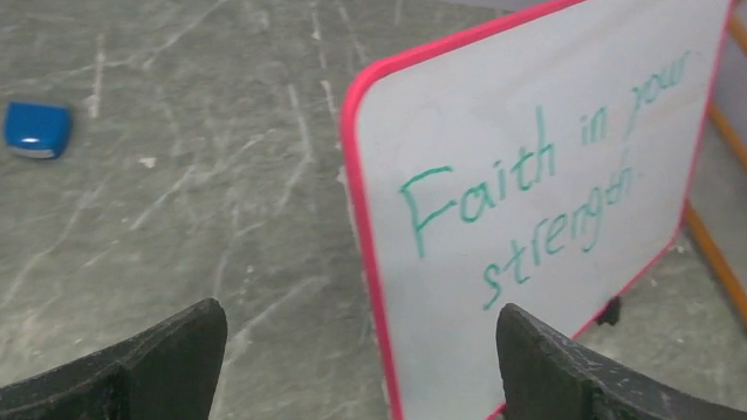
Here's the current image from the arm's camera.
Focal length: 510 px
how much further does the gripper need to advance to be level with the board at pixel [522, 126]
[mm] 162 mm.
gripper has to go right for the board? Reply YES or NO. YES.
